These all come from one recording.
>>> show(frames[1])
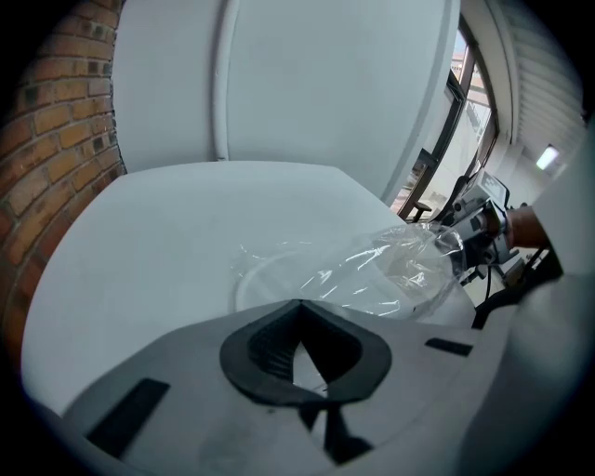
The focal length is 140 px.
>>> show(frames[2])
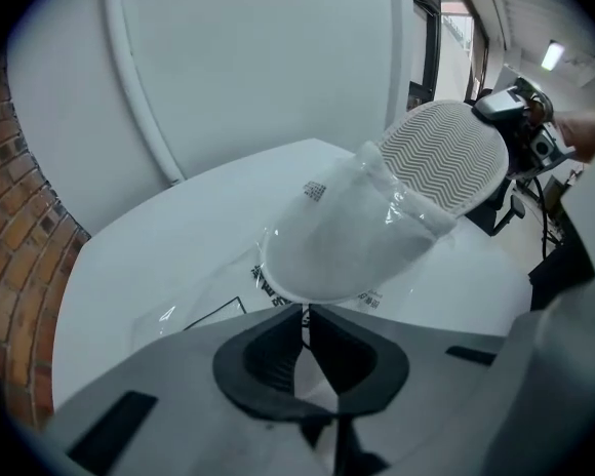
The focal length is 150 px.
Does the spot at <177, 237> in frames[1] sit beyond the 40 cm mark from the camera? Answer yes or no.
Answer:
no
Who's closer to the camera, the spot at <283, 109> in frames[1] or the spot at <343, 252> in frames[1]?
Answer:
the spot at <343, 252> in frames[1]
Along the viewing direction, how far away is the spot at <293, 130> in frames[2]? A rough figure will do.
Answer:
45 cm
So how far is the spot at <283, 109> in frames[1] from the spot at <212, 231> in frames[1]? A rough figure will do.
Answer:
47 cm
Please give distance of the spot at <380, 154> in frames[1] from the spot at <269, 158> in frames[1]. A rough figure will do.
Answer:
55 cm
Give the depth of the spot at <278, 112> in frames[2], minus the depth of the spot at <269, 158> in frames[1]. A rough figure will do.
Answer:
-10 cm
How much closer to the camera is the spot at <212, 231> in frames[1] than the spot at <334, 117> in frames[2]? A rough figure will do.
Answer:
30 cm
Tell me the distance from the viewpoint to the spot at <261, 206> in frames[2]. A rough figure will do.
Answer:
23 cm
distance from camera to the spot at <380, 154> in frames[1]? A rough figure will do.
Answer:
60 cm
